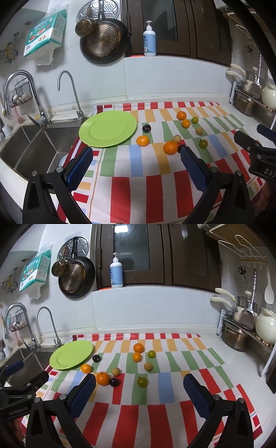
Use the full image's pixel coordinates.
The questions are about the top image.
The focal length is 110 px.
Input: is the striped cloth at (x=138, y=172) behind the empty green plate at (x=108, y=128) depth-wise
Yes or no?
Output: No.
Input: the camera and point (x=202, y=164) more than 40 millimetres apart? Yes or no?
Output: Yes.
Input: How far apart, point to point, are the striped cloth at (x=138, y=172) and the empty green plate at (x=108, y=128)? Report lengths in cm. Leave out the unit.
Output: 21.2
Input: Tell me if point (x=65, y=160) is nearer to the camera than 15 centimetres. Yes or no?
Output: No.
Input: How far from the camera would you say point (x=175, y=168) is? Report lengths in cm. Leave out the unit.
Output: 23.2
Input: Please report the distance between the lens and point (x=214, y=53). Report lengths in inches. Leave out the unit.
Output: 17.9
